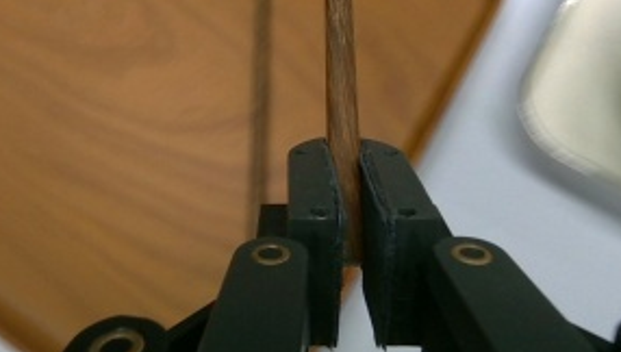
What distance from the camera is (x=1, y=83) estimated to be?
0.720ft

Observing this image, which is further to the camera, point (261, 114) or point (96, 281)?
point (261, 114)

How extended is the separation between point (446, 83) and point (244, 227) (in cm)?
11.2

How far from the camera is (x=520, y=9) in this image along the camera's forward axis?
234mm

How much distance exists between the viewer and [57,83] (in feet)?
0.720

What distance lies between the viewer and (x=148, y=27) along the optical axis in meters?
0.228

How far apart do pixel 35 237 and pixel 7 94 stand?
7.3cm

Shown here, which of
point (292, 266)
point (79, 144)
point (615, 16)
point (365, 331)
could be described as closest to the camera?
point (292, 266)

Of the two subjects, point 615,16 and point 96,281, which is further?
point 615,16

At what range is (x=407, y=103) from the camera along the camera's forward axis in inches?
8.50

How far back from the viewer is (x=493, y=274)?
6.6cm

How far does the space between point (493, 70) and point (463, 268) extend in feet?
0.595

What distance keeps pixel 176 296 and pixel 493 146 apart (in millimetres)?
151

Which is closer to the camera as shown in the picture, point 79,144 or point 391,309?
point 391,309

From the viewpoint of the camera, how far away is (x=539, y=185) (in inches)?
8.17

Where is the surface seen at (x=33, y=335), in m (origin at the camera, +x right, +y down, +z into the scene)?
(-0.110, 0.063, 0.188)

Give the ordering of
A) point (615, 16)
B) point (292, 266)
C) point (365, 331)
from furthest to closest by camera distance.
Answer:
1. point (615, 16)
2. point (365, 331)
3. point (292, 266)

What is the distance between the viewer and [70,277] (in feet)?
0.639

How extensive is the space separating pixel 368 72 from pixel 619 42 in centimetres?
12.5

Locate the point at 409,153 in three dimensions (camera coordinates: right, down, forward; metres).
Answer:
(0.043, -0.010, 0.207)

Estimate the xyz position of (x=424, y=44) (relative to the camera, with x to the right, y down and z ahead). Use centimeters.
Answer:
(5.5, -6.3, 22.5)

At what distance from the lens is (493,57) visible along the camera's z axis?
8.91 inches

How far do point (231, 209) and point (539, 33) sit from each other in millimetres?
172
